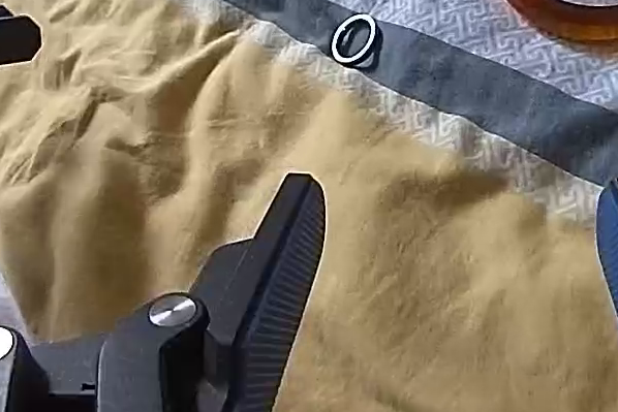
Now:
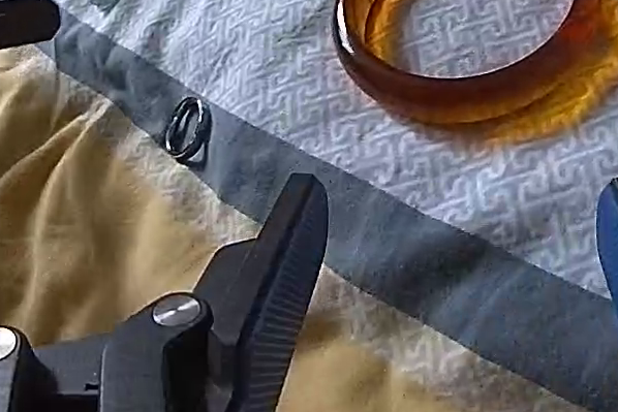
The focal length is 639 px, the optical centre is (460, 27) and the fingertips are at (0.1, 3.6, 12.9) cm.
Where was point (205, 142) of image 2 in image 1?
[375, 50]
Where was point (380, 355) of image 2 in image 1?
[539, 202]
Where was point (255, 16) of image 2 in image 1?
out of view
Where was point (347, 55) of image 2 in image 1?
out of view
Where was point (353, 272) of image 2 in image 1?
[523, 138]
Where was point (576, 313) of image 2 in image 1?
out of view
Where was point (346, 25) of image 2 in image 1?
out of view
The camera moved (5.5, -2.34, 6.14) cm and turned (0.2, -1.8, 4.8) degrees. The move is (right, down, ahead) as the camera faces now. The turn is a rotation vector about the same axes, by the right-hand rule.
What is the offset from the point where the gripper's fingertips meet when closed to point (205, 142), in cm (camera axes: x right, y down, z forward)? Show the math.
Same point in image 1: (375, 50)
Lens distortion: too large to triangulate
Estimated depth ≈ 18.1 cm
Right of the camera ≈ -7.8 cm
Down from the camera ≈ 3.5 cm
Offset = (right, down, depth) − fingertips = (-7.8, 3.5, 18.1) − (0.1, 3.6, 12.9) = (-7.9, -0.1, 5.2) cm
Between the fingers? no
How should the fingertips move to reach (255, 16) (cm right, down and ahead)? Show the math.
Same point in image 1: out of view, so can't triangulate
Estimated depth ≈ 20.5 cm
Right of the camera ≈ -6.8 cm
Down from the camera ≈ -0.4 cm
Offset = (right, down, depth) − fingertips = (-6.8, -0.4, 20.5) − (0.1, 3.6, 12.9) = (-6.9, -4.0, 7.6) cm
Between the fingers? no
